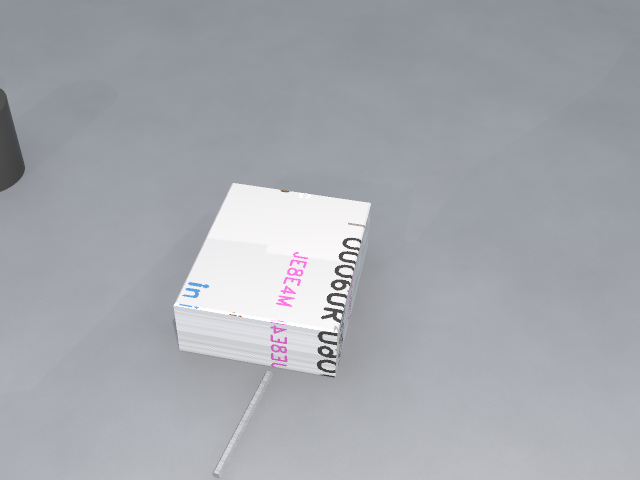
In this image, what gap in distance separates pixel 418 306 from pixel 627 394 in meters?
0.098

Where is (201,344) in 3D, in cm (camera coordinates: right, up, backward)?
(-5.1, -4.5, -35.4)

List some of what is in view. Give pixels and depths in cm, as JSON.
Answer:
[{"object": "box", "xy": [275, 280], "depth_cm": 35.3}]

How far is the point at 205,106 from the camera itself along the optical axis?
512 mm

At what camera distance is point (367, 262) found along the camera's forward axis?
0.406m

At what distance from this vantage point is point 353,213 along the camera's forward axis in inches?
15.29

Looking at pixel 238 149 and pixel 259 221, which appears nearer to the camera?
pixel 259 221

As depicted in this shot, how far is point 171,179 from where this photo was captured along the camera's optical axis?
454 millimetres

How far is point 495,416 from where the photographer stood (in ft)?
1.108

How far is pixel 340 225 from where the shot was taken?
38.2 cm

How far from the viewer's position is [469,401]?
0.343 metres

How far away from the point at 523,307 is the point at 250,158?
0.586 feet

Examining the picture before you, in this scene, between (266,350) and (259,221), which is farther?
(259,221)

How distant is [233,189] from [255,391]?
0.106m

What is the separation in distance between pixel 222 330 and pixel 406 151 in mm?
186

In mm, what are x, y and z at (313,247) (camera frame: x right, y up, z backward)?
(-3, -3, -369)

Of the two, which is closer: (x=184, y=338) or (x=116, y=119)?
(x=184, y=338)

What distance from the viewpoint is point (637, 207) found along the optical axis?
444 millimetres
